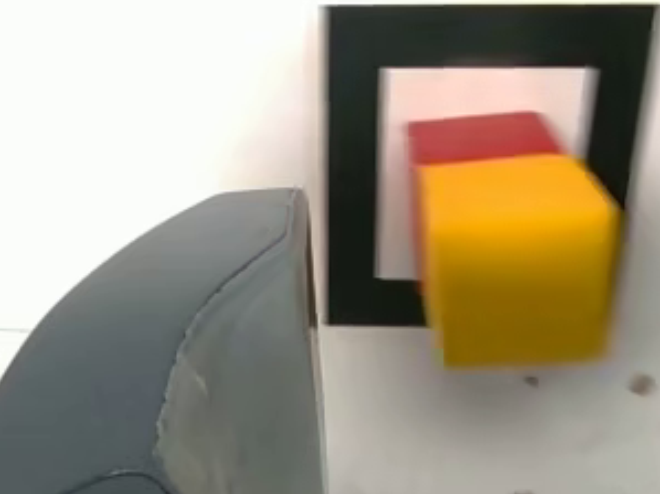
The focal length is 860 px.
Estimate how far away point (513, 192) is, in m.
0.203
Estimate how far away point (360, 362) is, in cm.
30.3
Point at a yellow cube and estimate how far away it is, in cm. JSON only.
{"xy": [519, 232], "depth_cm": 19.2}
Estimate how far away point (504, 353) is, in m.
0.207
